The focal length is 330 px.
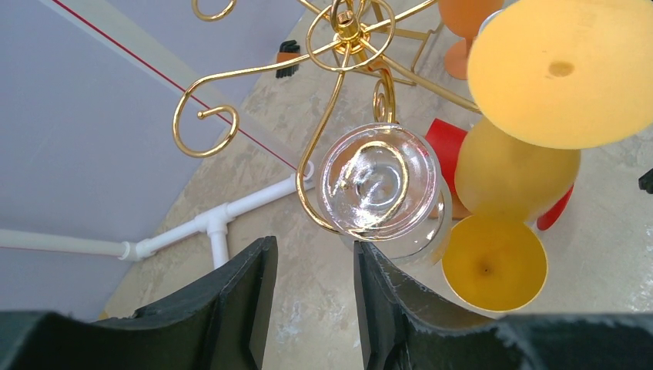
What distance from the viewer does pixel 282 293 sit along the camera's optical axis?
0.51 m

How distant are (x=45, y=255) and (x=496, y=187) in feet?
2.06

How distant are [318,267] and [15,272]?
448 millimetres

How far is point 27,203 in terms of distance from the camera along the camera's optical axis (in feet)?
1.51

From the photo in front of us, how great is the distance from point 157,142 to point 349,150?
522mm

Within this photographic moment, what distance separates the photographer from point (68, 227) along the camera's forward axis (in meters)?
0.52

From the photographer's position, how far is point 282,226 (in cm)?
54.3

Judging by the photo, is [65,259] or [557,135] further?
[65,259]

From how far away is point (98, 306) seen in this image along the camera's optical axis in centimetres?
62.4

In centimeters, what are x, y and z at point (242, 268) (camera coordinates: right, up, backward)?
(-2.7, -2.5, -10.1)

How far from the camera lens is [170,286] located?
0.59 m

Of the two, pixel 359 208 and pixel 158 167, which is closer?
pixel 359 208

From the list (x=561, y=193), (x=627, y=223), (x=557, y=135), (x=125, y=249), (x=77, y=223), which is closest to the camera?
(x=557, y=135)

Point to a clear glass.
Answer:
[377,181]

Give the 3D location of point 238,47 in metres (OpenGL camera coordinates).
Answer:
(-0.169, 0.255, -0.597)

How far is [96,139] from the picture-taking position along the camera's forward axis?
0.49 meters

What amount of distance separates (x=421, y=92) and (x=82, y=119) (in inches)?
19.84

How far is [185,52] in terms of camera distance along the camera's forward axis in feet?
1.74
